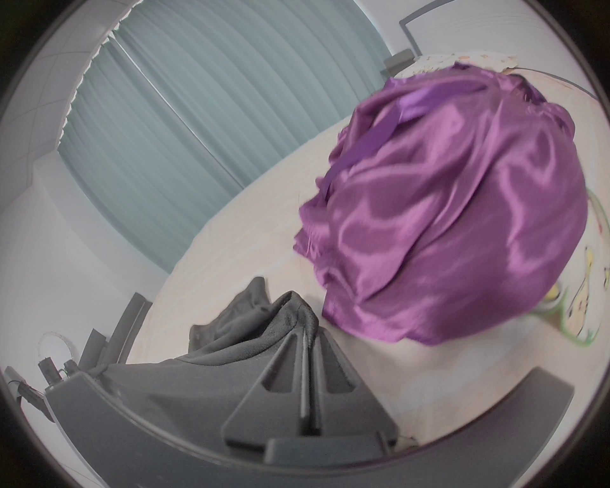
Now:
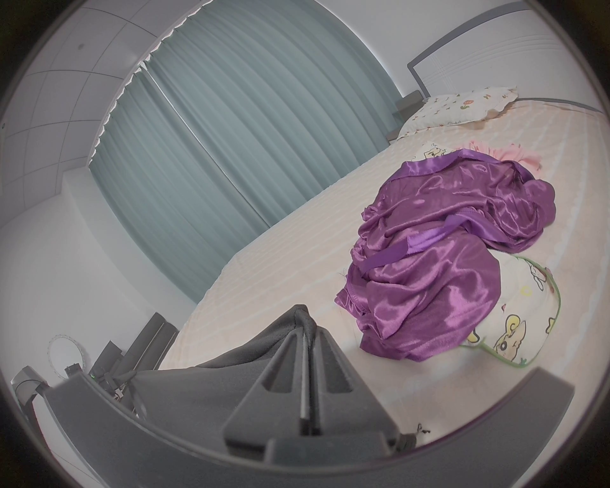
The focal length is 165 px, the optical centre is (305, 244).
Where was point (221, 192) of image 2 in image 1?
[191, 156]
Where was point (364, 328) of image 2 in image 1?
[326, 279]
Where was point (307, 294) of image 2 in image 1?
[264, 245]
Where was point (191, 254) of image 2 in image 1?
[165, 226]
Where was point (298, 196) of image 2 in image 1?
[275, 156]
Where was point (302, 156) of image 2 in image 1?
[279, 112]
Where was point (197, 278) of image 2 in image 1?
[174, 251]
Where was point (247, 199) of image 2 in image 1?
[220, 162]
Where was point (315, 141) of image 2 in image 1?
[294, 96]
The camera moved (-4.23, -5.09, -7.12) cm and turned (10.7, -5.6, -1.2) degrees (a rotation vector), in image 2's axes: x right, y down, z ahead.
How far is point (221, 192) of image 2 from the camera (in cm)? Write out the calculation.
Match in image 1: (191, 156)
Lens distortion: too large to triangulate
Depth ≈ 141.6 cm
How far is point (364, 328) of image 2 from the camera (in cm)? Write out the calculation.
Match in image 1: (326, 279)
Lens distortion: too large to triangulate
Depth ≈ 15.3 cm
